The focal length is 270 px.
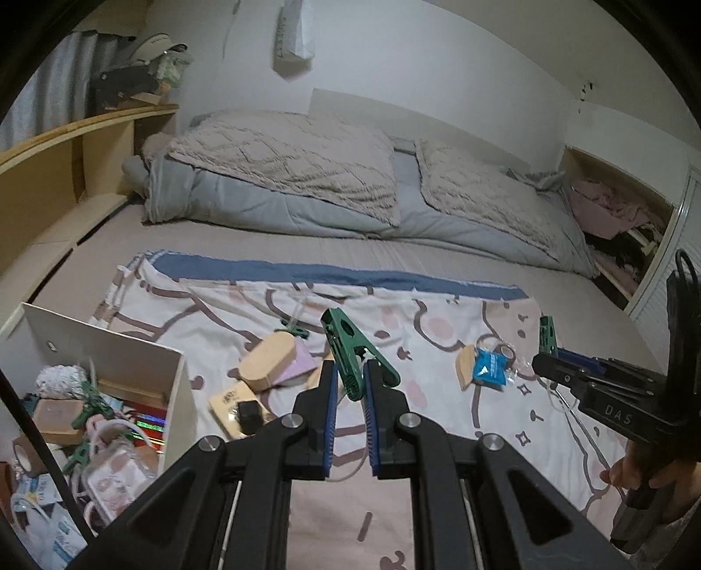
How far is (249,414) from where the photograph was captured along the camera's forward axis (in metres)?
0.245

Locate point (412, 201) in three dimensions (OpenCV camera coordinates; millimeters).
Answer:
(205, -316, 800)

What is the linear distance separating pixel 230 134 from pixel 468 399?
2.769 feet

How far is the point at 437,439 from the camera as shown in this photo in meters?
0.067

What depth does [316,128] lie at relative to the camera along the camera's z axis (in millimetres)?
788

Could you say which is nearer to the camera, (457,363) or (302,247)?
(457,363)

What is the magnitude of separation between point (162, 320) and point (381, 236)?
61.7 centimetres

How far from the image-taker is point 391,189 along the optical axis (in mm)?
756

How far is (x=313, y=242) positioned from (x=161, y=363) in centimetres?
52.3

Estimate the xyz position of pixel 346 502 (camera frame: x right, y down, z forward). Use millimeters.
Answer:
(-2, 212, 225)

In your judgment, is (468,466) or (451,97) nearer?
(468,466)

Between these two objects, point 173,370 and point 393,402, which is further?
point 173,370

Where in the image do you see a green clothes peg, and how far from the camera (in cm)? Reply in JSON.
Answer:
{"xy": [344, 347], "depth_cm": 12.9}

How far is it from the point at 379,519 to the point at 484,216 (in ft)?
3.045

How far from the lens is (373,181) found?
73.6 cm

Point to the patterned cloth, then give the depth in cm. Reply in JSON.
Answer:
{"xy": [438, 316], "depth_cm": 48.6}

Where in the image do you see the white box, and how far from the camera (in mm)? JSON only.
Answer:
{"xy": [175, 386], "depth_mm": 181}

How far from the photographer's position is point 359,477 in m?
0.251

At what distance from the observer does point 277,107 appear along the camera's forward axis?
33.19 inches

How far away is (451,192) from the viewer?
811 millimetres
